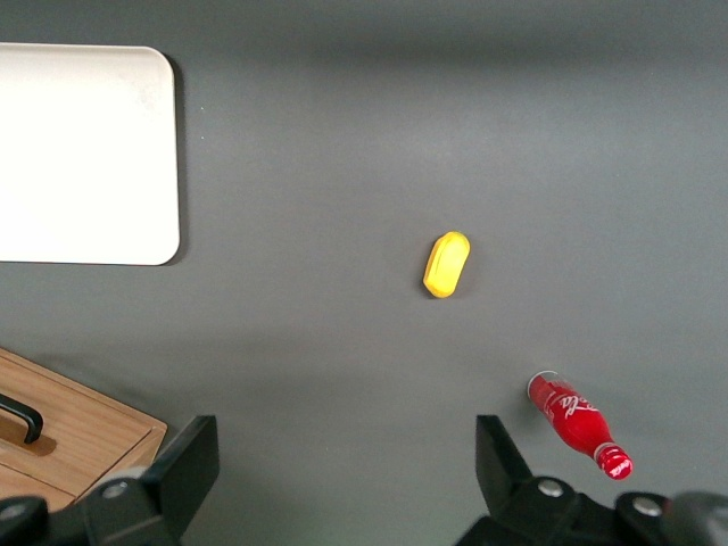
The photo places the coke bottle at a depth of 18.5 in.
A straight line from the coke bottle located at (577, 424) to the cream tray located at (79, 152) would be 26.5 in long.
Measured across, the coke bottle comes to 2.1 in.
